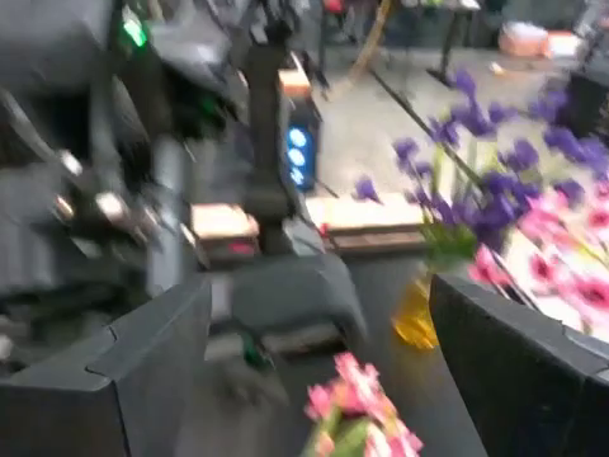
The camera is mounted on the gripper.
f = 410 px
Say which is nearer to the lens: the spot at (225, 260) or the spot at (454, 357). -> the spot at (454, 357)
The spot at (570, 273) vs the spot at (382, 248), which is nearer the lens? -> the spot at (570, 273)
does the spot at (41, 46) exceed 10 inches in distance from the camera -> nope
What's the z-distance of the spot at (392, 366) from the camera in inches? -> 21.9 inches
So how far away from us is the spot at (584, 127) in this picture in inches? -> 130.4 inches
How far apart are the spot at (392, 366) and the spot at (454, 357) in real space, point to point in inches? -> 19.4 inches
